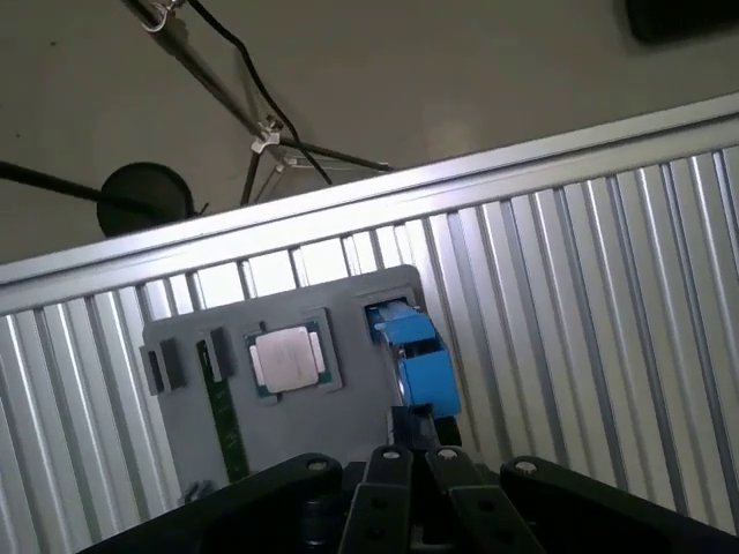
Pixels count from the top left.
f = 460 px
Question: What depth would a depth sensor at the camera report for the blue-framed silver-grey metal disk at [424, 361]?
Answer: Roughly 17.8 cm.

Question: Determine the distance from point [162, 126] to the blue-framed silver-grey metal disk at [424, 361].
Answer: Roughly 118.6 cm.

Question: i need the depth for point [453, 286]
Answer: Roughly 33.4 cm.

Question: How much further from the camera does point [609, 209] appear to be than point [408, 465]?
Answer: Roughly 22.2 cm.

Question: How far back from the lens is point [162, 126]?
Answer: Roughly 114.3 cm.

